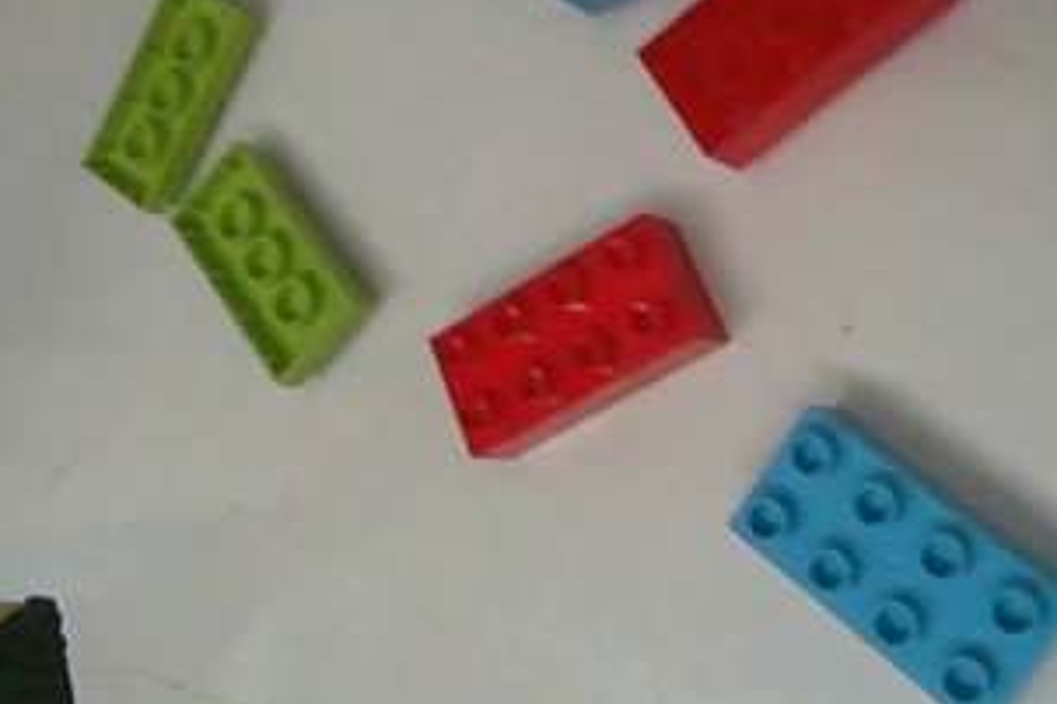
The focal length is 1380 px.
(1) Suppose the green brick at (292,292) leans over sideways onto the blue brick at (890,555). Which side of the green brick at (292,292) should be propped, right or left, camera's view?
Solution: Right
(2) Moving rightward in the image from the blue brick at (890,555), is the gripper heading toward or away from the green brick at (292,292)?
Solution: Away from
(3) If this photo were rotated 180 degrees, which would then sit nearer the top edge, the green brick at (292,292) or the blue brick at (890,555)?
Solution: The blue brick
